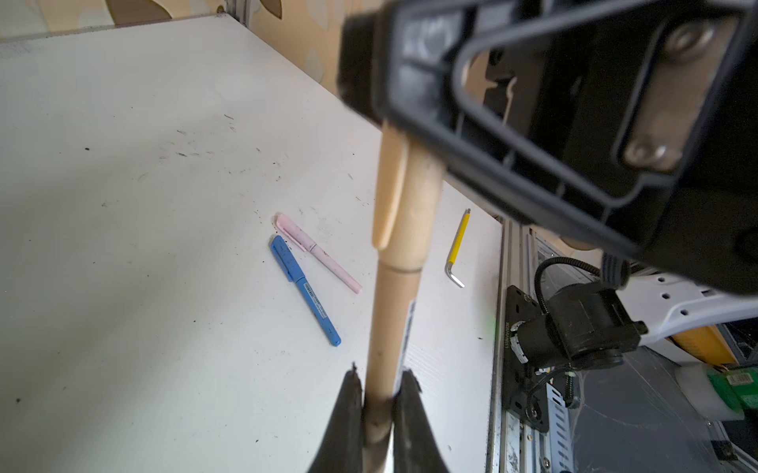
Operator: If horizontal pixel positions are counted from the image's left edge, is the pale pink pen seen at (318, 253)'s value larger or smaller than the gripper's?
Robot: Smaller
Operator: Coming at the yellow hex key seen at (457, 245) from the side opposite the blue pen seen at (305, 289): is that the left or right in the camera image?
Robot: Right
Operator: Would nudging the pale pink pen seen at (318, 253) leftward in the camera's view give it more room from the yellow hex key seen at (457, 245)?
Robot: Yes
